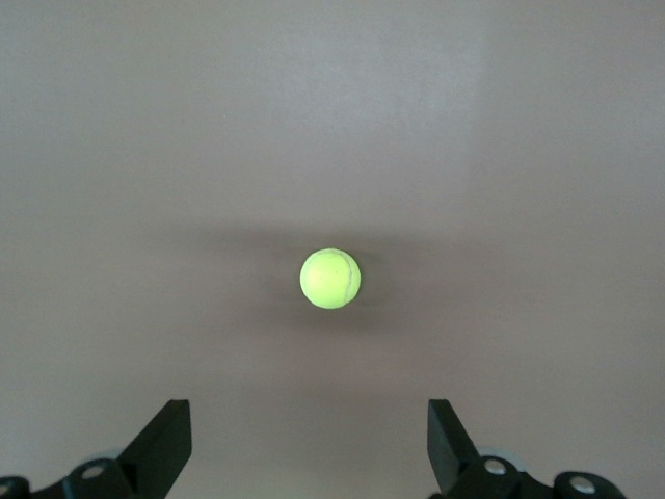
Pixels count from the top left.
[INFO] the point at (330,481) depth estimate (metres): 0.550
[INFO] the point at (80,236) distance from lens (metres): 0.477
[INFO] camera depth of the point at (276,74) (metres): 0.429
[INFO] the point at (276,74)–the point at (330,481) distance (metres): 0.523
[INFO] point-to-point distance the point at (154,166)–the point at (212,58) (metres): 0.135
